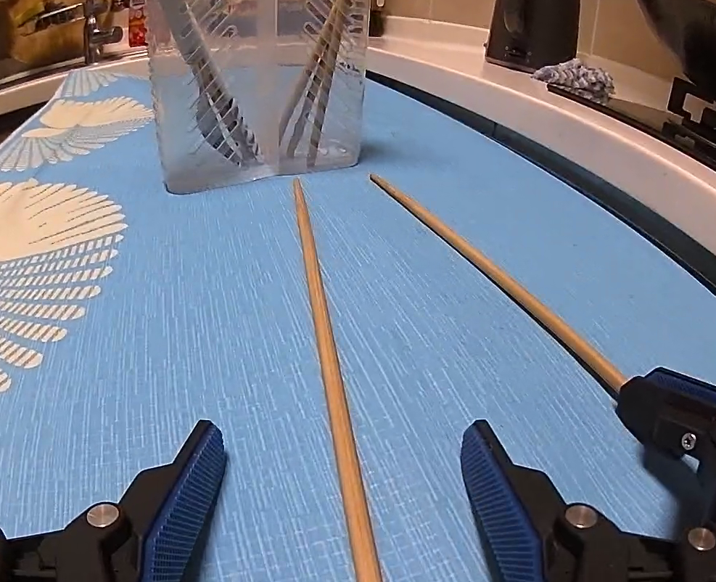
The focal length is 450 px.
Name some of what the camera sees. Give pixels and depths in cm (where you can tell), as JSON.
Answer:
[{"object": "blue patterned mat", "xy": [198, 313], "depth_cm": 17.4}, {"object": "clear plastic utensil holder", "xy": [263, 67]}]

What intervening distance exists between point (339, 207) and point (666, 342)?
0.634ft

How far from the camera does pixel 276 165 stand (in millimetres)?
295

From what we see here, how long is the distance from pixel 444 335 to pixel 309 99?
7.66 inches

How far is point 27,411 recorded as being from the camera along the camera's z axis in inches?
4.81

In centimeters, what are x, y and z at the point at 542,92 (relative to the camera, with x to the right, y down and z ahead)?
(20.4, -22.1, 42.8)

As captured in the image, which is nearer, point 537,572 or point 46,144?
point 537,572

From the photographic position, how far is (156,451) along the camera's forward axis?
4.68 inches

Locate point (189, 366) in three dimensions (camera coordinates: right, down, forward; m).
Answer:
(-0.060, 0.026, 0.150)

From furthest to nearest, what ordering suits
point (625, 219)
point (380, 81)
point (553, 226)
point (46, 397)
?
point (380, 81), point (625, 219), point (553, 226), point (46, 397)

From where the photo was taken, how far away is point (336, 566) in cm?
9.4

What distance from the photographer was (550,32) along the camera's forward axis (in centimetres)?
56.7

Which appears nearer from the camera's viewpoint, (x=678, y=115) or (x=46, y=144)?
(x=46, y=144)

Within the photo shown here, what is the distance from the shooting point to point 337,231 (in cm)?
23.4

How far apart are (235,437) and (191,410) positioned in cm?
1.9

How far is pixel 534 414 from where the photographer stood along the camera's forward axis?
139 millimetres

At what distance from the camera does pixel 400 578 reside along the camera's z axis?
0.302ft

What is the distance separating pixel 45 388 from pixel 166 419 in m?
0.05
